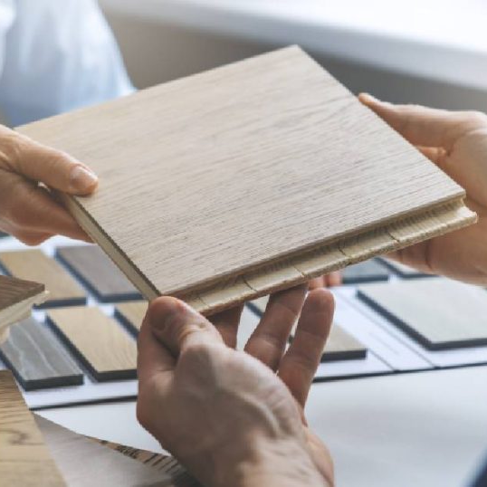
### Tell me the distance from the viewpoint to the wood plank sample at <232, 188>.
roughly 89.9 cm

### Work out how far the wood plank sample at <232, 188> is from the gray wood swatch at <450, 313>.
roughly 23.1 cm

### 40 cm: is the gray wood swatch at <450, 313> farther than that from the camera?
yes

